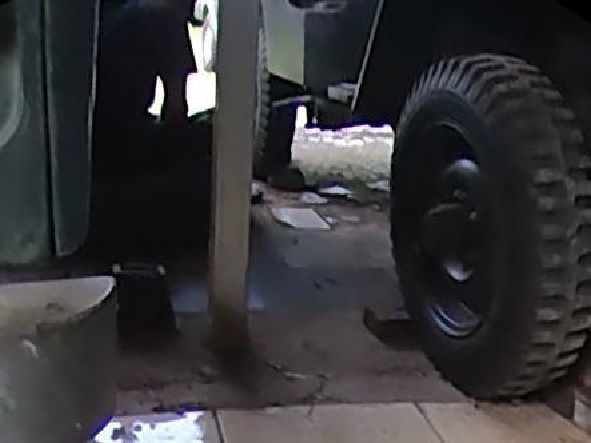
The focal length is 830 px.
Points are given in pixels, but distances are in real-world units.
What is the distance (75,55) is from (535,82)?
40.43 inches

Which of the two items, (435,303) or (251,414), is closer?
(251,414)

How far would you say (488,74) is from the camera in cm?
148.5

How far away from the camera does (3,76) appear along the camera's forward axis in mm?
554

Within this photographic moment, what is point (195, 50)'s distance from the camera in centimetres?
228.1

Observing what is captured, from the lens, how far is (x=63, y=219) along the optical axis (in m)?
0.617

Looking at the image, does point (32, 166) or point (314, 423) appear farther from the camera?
point (314, 423)

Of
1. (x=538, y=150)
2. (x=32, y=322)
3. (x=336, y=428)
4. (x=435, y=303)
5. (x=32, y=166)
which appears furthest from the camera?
(x=435, y=303)

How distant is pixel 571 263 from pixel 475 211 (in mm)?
275

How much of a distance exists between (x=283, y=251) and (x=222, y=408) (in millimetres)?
816

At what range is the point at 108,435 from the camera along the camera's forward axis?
1451mm

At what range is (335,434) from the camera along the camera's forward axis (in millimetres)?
1545

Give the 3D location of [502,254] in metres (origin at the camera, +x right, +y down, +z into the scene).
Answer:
(0.383, 0.061, 1.538)

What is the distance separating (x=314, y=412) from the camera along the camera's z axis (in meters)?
1.631

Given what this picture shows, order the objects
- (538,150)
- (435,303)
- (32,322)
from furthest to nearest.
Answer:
(435,303) > (538,150) > (32,322)

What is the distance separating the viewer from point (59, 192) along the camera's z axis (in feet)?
1.978

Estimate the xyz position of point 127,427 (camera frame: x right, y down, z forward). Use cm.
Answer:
(-30.1, 36.9, 149.1)

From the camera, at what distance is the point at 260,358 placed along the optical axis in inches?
68.51

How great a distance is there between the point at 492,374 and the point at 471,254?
23.7cm

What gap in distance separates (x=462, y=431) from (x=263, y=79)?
1649 millimetres

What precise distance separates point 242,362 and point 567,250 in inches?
27.28

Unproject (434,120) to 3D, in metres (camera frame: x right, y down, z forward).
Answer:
(0.278, -0.202, 1.667)

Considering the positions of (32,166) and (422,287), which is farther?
(422,287)
